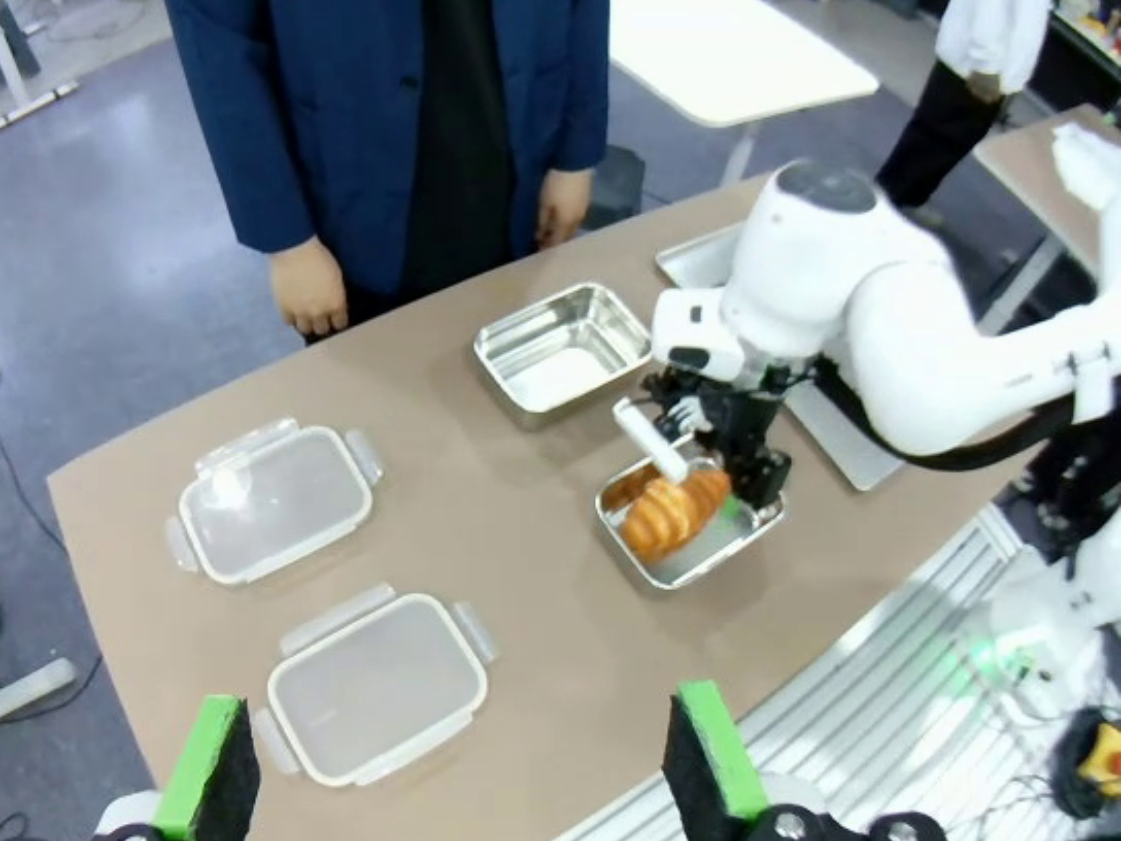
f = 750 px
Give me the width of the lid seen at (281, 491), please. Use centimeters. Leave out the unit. 19.0
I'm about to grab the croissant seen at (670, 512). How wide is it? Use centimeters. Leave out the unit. 7.4
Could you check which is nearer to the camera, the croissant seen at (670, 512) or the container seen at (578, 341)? croissant
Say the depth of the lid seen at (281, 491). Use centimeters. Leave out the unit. 76.4
